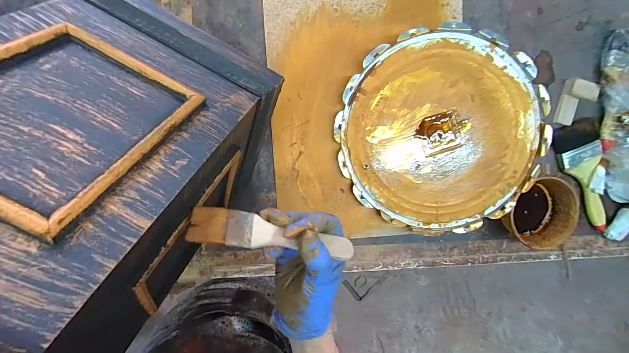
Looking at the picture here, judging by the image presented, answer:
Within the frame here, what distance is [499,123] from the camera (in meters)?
0.41

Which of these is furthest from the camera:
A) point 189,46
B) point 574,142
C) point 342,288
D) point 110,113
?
point 342,288

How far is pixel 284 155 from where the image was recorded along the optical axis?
1.427ft

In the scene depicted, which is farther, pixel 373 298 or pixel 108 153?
pixel 373 298

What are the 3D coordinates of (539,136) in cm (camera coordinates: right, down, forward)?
(33.7, -6.1, 40.8)

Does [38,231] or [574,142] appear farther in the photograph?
[574,142]

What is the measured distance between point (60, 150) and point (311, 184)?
0.31 meters

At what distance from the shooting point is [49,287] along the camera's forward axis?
5.31 inches

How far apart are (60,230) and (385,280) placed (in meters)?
1.24

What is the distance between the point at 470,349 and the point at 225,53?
1.46 metres

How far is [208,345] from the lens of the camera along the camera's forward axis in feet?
1.36

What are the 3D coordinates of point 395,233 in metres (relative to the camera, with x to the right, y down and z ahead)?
(0.134, 0.094, 0.454)

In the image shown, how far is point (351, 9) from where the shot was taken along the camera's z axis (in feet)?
1.39

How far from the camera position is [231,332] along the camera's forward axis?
47.2 cm

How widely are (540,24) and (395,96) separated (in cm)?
28.3

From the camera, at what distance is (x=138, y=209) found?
0.557ft

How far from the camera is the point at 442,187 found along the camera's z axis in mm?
421

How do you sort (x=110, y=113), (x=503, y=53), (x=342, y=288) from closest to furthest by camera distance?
(x=110, y=113) → (x=503, y=53) → (x=342, y=288)

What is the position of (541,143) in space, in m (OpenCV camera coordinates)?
(0.338, -0.049, 0.405)

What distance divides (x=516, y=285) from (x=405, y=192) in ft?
3.42

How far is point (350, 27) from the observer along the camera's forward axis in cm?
42.7

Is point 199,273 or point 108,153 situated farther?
point 199,273

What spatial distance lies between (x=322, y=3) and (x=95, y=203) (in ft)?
1.34
